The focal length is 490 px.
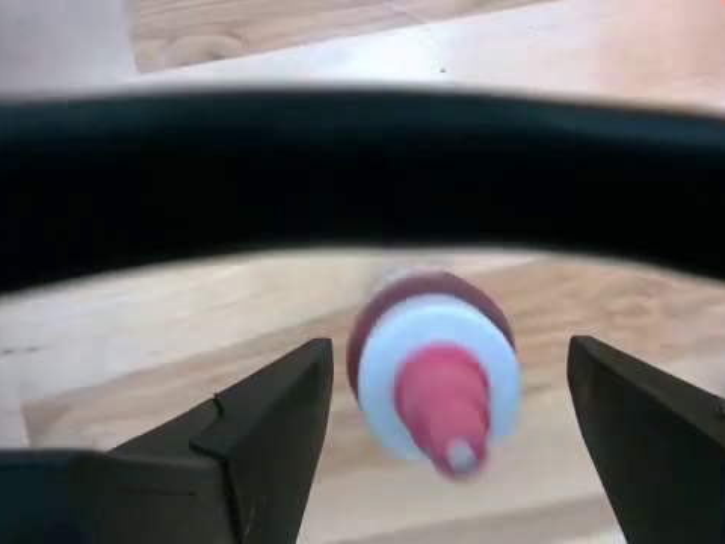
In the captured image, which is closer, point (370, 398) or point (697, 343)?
point (370, 398)

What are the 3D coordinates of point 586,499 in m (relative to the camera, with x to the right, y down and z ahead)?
(0.091, 0.092, 0.188)

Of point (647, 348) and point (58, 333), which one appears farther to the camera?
point (58, 333)

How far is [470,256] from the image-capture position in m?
0.185

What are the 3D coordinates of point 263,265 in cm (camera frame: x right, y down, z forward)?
(-3.8, -0.3, 19.4)

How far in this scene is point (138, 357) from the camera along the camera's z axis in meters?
0.202

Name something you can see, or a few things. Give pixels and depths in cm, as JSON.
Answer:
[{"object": "red bottle", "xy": [432, 367], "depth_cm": 8.8}]

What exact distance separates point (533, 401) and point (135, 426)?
0.526 feet

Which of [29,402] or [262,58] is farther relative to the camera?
[29,402]

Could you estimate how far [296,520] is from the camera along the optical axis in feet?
0.282

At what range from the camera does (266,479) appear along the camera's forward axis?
7.3cm

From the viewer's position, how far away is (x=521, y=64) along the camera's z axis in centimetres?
17.5

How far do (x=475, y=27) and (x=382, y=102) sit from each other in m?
0.043

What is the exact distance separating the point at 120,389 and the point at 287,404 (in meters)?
0.152

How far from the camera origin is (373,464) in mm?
196

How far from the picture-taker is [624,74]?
0.559 feet

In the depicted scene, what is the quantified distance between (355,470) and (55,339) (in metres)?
0.130

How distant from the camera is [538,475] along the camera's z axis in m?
0.189
